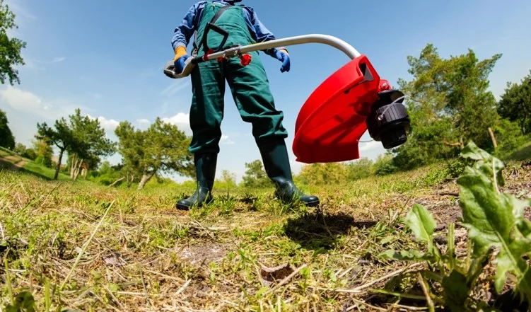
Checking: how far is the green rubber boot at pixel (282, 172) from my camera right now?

159.8 cm

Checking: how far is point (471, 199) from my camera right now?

59.6 cm

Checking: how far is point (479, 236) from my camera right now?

58.1 cm

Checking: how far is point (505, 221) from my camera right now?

57.0 cm

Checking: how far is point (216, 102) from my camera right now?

173.5 cm

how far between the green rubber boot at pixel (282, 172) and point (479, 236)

105.4 cm

